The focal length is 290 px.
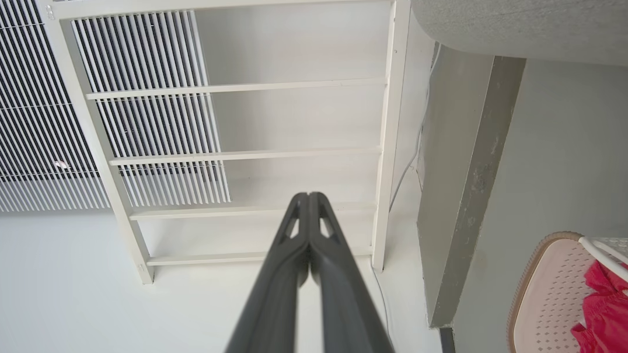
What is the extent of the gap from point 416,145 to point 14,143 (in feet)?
4.244

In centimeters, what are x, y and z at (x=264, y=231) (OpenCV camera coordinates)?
(-17.6, 19.7, 102.1)

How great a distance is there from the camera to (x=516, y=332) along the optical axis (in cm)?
48.8

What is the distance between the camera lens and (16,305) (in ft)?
2.922

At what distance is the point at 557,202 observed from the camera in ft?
1.673

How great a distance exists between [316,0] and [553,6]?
1.925 feet

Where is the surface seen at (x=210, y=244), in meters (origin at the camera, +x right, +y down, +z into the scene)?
(-0.361, 0.240, 0.990)

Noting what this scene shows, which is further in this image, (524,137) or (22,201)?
(22,201)

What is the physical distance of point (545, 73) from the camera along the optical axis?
51.3 centimetres

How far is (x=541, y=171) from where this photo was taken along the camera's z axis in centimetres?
53.9

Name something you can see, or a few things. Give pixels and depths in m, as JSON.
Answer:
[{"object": "basket", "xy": [546, 296], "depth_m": 0.465}]

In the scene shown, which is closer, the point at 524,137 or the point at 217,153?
the point at 524,137

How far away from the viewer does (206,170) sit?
0.847 m

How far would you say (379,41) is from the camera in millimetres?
739

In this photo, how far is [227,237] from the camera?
3.292 feet

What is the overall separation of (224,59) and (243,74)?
6.8 cm

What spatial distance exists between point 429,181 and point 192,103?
0.700 meters

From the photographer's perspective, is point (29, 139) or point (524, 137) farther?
point (29, 139)
